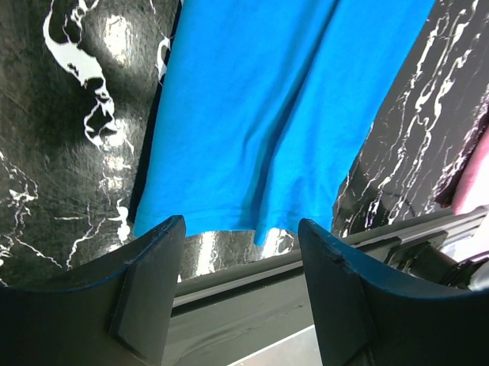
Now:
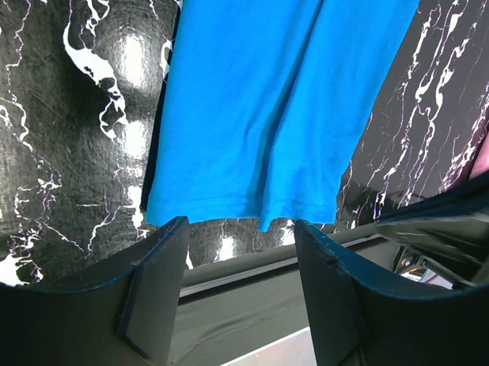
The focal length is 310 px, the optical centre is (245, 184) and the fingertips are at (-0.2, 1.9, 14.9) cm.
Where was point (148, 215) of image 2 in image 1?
[136, 229]
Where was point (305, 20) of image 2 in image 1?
[316, 23]
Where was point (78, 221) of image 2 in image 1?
[56, 236]
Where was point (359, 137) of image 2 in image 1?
[359, 147]
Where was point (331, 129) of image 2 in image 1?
[332, 138]
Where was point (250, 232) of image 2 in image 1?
[243, 243]
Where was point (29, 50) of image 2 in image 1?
[1, 42]
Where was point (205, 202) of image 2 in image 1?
[198, 215]
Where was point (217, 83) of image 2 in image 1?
[217, 87]
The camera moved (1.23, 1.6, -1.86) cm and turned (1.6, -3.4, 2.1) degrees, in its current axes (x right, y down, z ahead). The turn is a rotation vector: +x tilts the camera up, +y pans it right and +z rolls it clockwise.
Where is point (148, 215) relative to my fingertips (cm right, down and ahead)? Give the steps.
Same point in image 1: (136, 229)
Lens distortion: small
Corrected for the turn = (136, 229) rotated by (-1.6, 3.4, -2.1) degrees = (158, 241)
Shift in y = 241 - 215 = 26 px
Pixels from centre = 241 - 184 = 57 px
Depth = (focal length * move down - pixels from centre * move ahead) / shift = (310 * 1.6 - 57 * (-1.86)) / 26 = (496 - (-106.02)) / 26 = 602.02 / 26 = 23.2 cm
Right of the camera = (x - centre x) * depth / focal length = (148 - 245) * 23.2 / 310 = -7.3 cm
Down from the camera = (y - centre y) * depth / focal length = (215 - 184) * 23.2 / 310 = 2.3 cm
Offset = (right, down, depth) - fingertips = (-7.3, 2.3, 23.2) - (-0.2, 1.9, 14.9) = (-7.1, 0.4, 8.3) cm
Between the fingers? no
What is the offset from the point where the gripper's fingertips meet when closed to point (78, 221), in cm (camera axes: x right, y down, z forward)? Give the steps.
Same point in image 1: (56, 236)
Lens distortion: small
Corrected for the turn = (56, 236) rotated by (-1.6, 3.4, -2.1) degrees = (82, 249)
Shift in y = 249 - 221 = 28 px
Pixels from centre = 249 - 184 = 65 px
Depth = (focal length * move down - pixels from centre * move ahead) / shift = (310 * 1.6 - 65 * (-1.86)) / 28 = (496 - (-120.9)) / 28 = 616.9 / 28 = 22.0 cm
Right of the camera ~ -12.0 cm
Down from the camera ~ 2.7 cm
Offset = (right, down, depth) - fingertips = (-12.0, 2.7, 22.0) - (-0.2, 1.9, 14.9) = (-11.8, 0.8, 7.1) cm
Between the fingers? no
